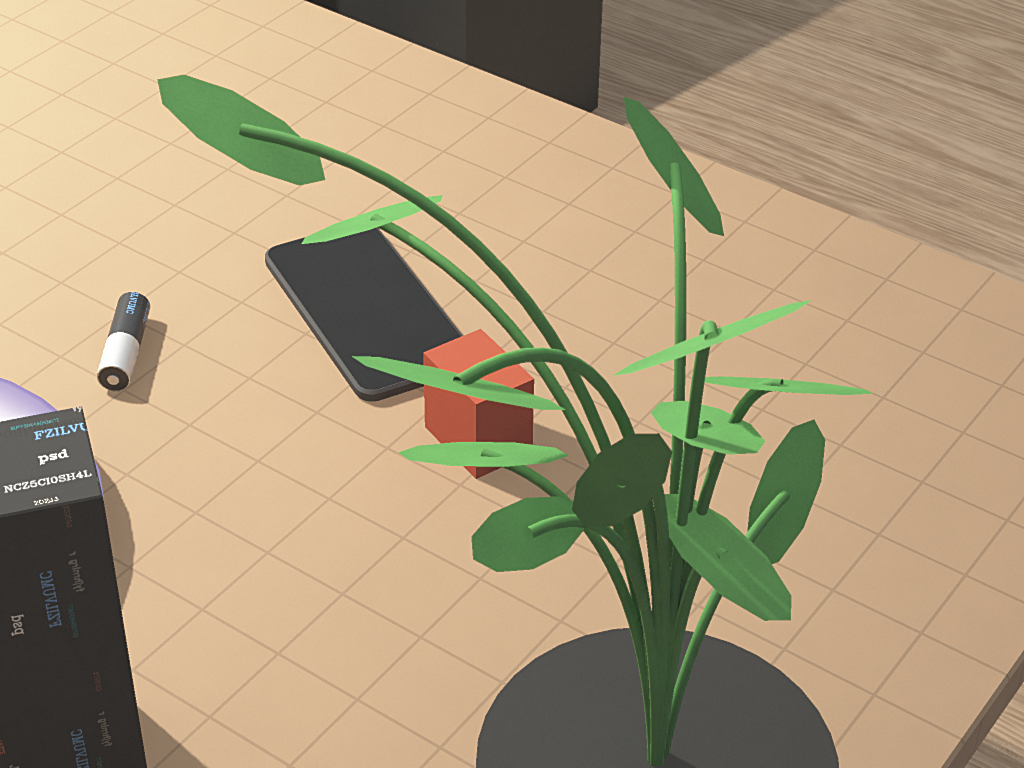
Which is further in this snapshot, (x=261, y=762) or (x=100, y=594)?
(x=261, y=762)

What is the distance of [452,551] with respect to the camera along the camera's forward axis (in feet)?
3.308

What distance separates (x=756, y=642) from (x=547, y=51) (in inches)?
67.77

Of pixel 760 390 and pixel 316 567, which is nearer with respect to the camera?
pixel 760 390

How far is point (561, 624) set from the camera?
38.27 inches

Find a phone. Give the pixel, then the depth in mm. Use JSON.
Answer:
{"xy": [362, 306], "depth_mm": 1143}

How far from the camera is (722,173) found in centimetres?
126.3

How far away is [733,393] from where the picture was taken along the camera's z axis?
3.618 ft

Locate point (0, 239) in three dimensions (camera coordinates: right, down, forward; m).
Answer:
(-0.302, -0.085, 1.201)

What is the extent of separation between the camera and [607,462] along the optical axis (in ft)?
1.944

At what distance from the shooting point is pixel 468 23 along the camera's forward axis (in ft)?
7.913

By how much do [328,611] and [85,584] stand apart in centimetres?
19.4

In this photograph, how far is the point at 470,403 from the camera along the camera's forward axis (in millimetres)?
1020

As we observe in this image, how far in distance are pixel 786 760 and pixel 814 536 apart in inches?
10.84

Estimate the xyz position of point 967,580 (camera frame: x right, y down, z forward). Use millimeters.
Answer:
(224, 96, 998)

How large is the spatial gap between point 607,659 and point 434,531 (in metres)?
0.241

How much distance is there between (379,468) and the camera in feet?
3.457
